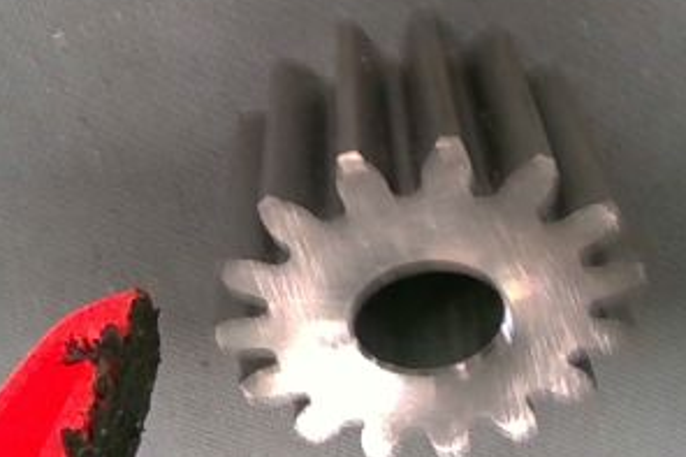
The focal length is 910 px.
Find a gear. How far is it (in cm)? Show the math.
Position in the image: (425, 300)
Endpoints: (260, 200), (627, 297)
Apparent size = √((627 − 260)² + (297 − 200)²) = 380 px
Actual size ≈ 3.4 cm
Distance from the camera = focal length × actual size ÷ apparent size = 910 × 3.4 ÷ 380 = 8.1 cm
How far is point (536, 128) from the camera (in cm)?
8.2
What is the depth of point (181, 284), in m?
0.114
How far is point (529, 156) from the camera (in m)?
0.075
